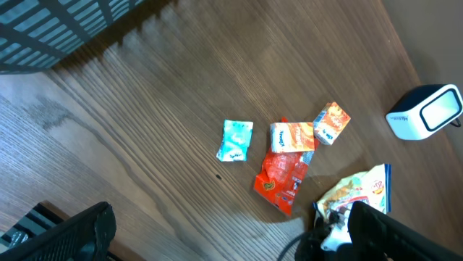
[request] Is the gap between the fingertips and the orange carton at 331,120 smaller than 900 millimetres?
[reply] Yes
[request] How far left or right should I steer the arm to line up with the red pouch at 285,166? No need to be exact. Answer in a sentence.
[reply] Compared with the fingertips, the red pouch at 285,166 sits off to the side by 98 millimetres to the right.
